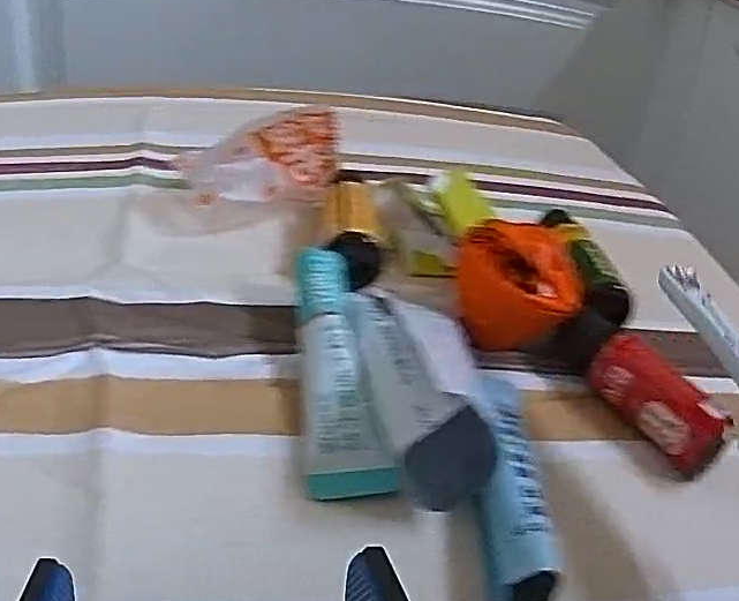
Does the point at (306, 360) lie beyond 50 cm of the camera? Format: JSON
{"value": false}
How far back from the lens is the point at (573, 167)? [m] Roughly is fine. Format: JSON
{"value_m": 0.41}
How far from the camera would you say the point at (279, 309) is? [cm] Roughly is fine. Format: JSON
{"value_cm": 24}
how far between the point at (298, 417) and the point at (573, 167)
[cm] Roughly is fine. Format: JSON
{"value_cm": 28}
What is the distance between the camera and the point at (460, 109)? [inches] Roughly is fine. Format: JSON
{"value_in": 18}
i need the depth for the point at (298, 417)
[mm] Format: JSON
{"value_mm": 203}
